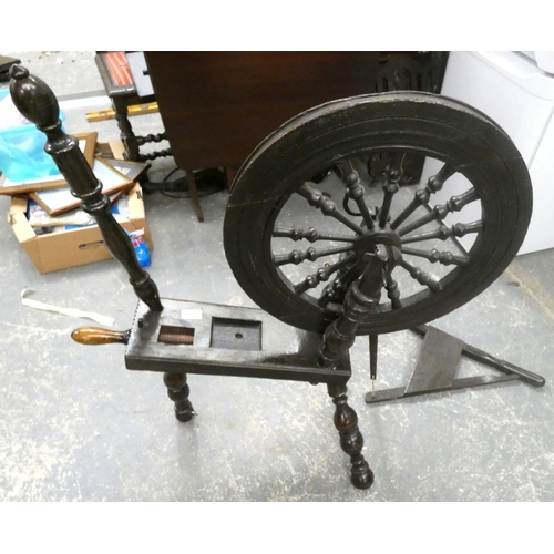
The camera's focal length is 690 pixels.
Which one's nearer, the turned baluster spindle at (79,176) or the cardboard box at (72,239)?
The turned baluster spindle.
